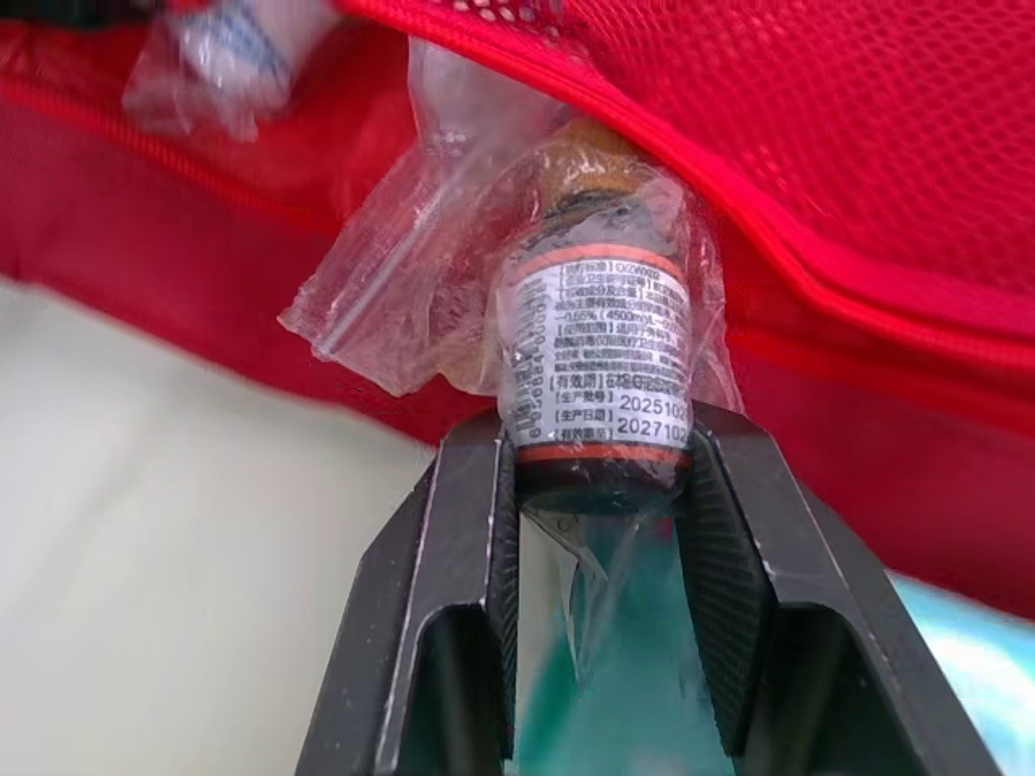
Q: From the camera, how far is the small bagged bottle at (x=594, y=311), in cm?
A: roughly 7.9 cm
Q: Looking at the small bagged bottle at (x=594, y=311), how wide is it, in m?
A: roughly 0.026 m
